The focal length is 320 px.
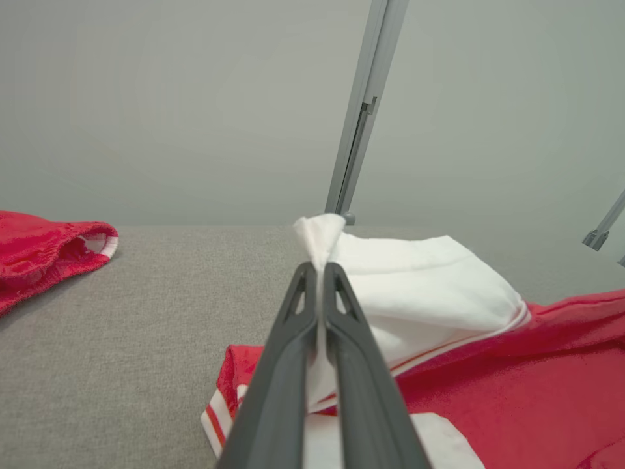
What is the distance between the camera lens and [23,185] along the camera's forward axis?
56.0cm

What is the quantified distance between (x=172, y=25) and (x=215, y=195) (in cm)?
29.1

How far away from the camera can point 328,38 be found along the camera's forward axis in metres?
0.57

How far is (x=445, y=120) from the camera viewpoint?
72.0 cm

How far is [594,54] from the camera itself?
0.72 m

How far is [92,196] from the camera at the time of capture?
60.3 cm

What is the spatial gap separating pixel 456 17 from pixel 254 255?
2.024ft

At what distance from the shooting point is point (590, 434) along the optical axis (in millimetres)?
206

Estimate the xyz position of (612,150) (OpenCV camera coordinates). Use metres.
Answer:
(0.906, -0.255, 0.899)

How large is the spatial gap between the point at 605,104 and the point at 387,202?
0.65 meters

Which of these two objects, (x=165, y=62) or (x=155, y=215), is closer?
(x=165, y=62)

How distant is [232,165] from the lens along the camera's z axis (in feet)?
2.11

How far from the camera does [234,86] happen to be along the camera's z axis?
0.57 metres

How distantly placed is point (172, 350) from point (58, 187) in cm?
52.7

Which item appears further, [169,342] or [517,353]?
[517,353]

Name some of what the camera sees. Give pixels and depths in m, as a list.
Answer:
- pale wall [107, 98]: 0.530 m

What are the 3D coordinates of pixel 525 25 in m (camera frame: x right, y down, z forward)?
(0.445, -0.440, 0.646)

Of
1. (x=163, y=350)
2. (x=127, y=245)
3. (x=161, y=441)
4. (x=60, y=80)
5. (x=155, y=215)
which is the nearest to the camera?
(x=161, y=441)
